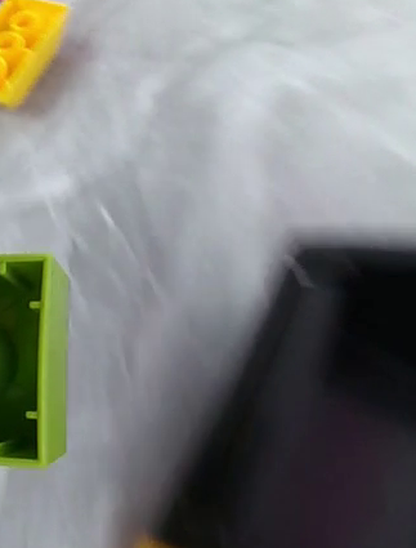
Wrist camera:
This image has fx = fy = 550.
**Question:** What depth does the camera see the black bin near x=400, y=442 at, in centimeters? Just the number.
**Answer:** 21.0

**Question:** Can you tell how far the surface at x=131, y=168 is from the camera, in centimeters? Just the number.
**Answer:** 22.8

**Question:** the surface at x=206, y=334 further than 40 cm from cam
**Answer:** No

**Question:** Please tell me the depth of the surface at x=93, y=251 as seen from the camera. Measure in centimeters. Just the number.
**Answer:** 21.0

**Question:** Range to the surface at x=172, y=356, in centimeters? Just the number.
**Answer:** 20.3

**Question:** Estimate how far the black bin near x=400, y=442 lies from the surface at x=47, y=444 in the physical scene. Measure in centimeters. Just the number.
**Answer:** 18.1

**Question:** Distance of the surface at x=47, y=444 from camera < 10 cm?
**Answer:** Yes

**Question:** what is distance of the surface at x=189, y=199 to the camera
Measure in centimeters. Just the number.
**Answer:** 22.8

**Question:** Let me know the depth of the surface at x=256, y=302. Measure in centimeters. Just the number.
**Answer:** 21.9

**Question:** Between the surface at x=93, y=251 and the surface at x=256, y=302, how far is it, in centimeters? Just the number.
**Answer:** 6.8

